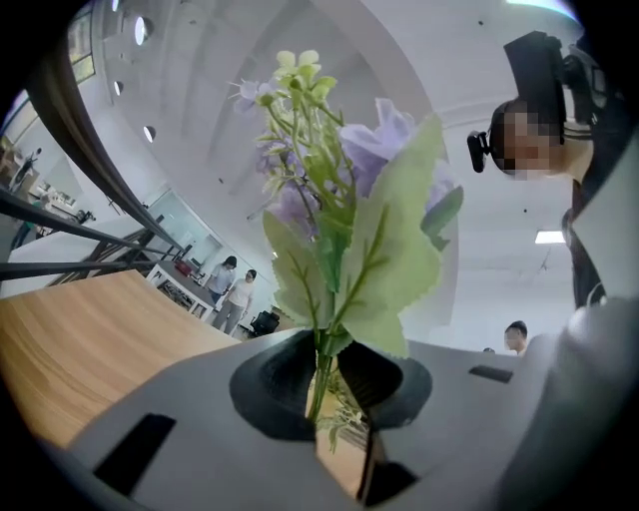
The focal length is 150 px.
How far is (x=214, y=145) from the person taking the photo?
3070 mm

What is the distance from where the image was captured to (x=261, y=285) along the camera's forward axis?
506.1 centimetres

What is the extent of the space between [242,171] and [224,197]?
5.145 feet

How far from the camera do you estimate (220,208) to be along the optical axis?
14.593ft

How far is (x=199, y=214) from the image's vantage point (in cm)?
407.3

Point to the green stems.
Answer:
(322, 375)

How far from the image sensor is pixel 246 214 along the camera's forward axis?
5035mm

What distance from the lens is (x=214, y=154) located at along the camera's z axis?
10.974ft

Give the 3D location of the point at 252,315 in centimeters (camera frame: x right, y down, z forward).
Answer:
(-237.1, 210.2, 466.1)

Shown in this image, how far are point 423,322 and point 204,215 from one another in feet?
21.48

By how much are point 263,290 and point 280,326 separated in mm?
1430

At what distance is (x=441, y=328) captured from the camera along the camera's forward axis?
1987 mm

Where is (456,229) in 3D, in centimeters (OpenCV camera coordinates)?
(105.6, -19.9, 93.7)

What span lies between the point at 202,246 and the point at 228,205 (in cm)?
182.1

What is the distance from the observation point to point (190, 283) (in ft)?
5.01
